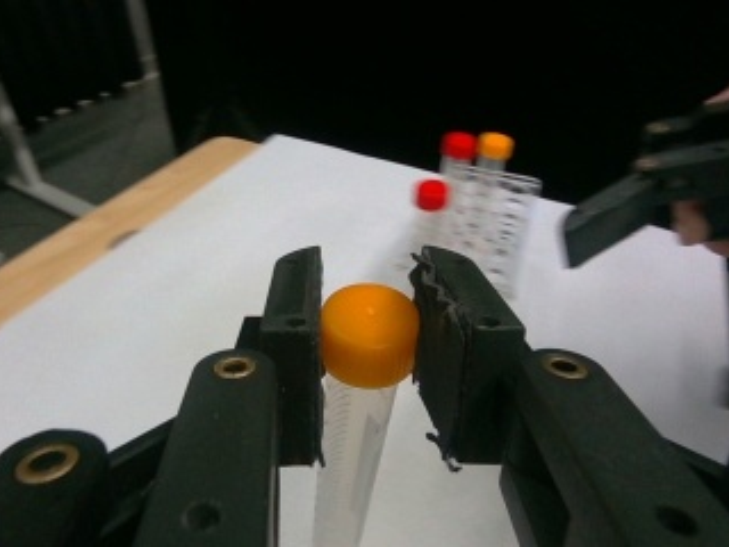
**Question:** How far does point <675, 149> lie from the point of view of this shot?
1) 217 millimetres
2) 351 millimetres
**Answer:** 1) 217 millimetres

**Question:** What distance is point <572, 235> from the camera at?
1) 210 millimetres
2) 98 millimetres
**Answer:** 1) 210 millimetres

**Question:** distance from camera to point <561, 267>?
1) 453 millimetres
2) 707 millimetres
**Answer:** 1) 453 millimetres

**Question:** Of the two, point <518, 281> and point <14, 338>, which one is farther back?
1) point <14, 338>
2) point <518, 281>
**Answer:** 2) point <518, 281>

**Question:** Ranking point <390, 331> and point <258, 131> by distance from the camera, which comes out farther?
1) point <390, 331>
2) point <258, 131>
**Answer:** 2) point <258, 131>

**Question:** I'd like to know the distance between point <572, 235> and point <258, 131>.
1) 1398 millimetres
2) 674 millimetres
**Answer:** 1) 1398 millimetres

